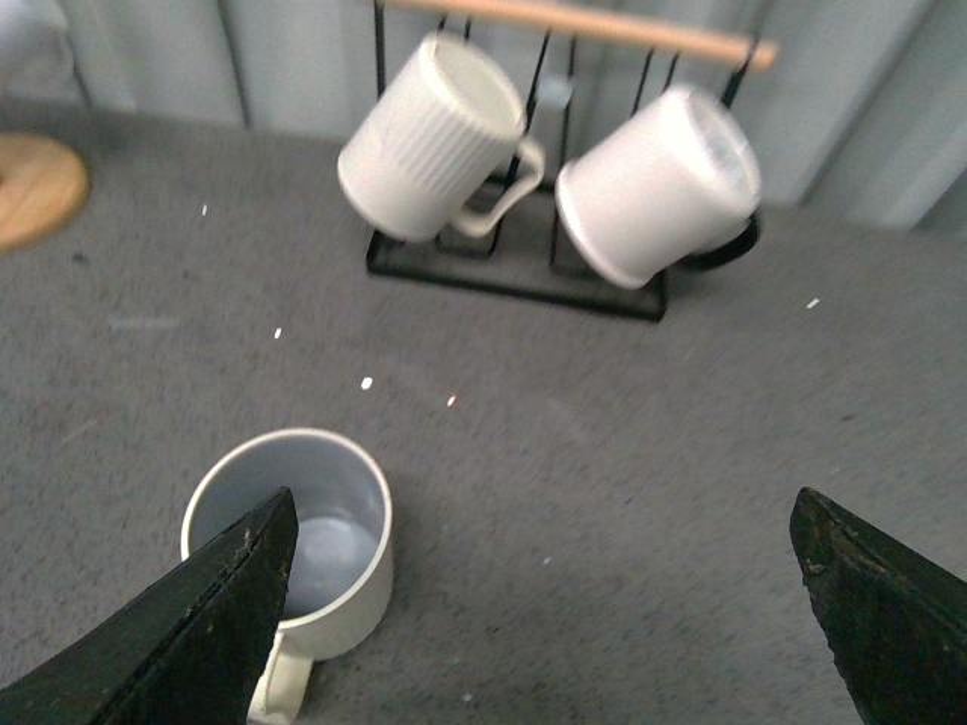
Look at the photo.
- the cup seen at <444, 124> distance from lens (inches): 12.9
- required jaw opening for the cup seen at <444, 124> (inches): 4.1
